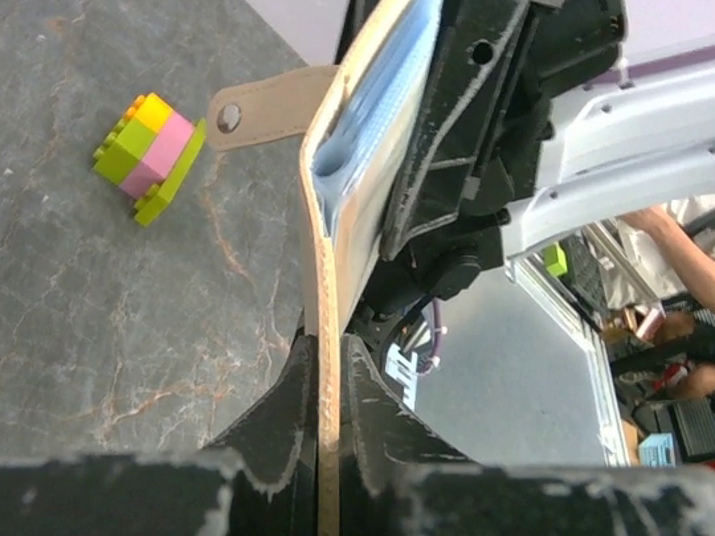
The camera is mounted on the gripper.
For this image, determine the depth of the spot at pixel <470, 417>. Measure in centimeters.
56.7 cm.
For this image, determine the depth of the spot at pixel <543, 130>. Measure in centimeters.
34.0 cm.
For this image, determine the depth of the spot at pixel <94, 421>. Measure in centimeters.
29.2 cm.
For this image, determine the depth of the spot at pixel <44, 188>. Measure in centimeters.
33.3 cm.
